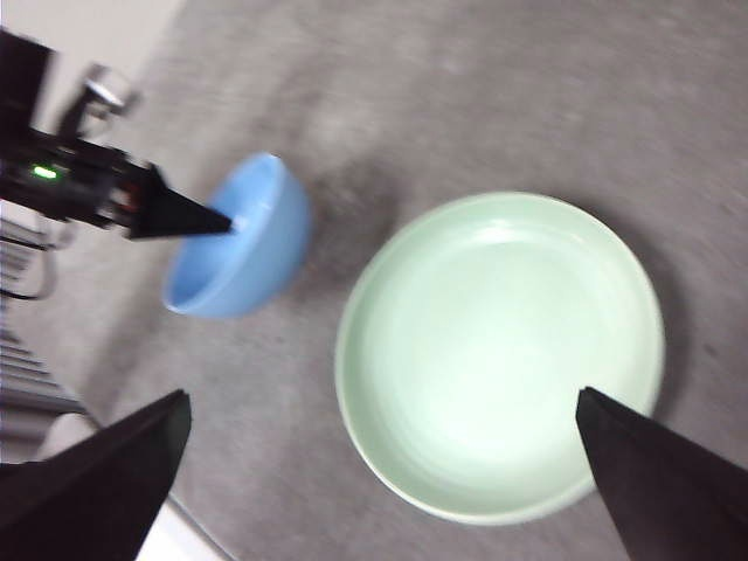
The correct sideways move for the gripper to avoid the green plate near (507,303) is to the left.
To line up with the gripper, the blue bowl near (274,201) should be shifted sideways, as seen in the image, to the right.
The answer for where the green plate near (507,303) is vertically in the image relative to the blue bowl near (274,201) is down.
